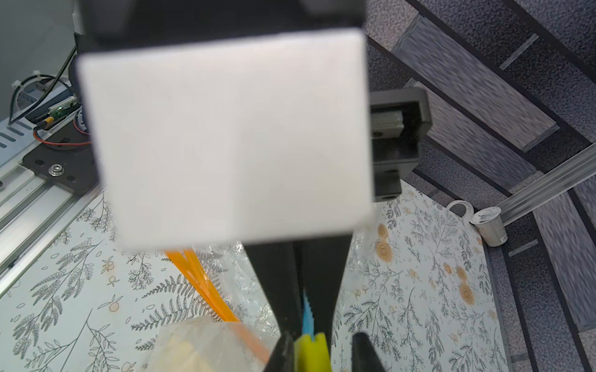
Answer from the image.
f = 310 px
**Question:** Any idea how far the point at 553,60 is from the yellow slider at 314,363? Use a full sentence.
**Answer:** The segment joining the point at 553,60 and the yellow slider at 314,363 has a length of 66.1 centimetres.

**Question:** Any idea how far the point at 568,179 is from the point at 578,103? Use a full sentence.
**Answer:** The segment joining the point at 568,179 and the point at 578,103 has a length of 16.4 centimetres.

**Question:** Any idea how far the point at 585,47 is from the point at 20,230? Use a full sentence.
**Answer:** The segment joining the point at 585,47 and the point at 20,230 has a length of 82.6 centimetres.

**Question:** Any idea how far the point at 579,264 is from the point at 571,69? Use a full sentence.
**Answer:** The segment joining the point at 579,264 and the point at 571,69 has a length of 33.7 centimetres.

